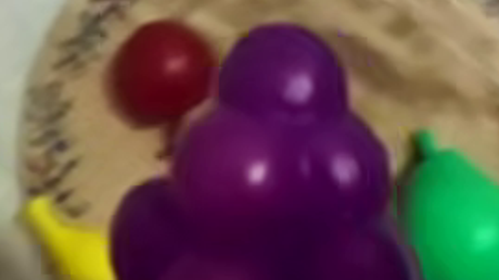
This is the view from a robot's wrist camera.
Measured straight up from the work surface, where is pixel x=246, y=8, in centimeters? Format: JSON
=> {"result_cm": 0.0}
